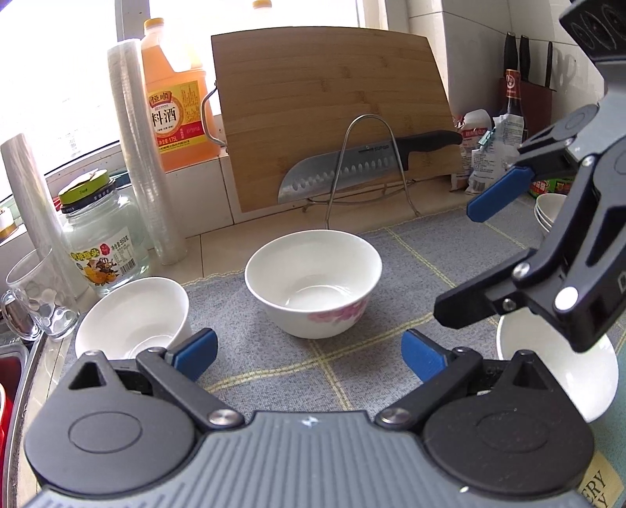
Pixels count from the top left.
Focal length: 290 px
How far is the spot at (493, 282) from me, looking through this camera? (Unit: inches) 4 inches
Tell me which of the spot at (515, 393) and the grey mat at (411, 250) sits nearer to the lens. The spot at (515, 393)
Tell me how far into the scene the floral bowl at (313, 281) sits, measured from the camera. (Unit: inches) 11 inches
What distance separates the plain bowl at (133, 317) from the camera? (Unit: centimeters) 23 centimeters
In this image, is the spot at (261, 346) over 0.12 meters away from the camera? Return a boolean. True
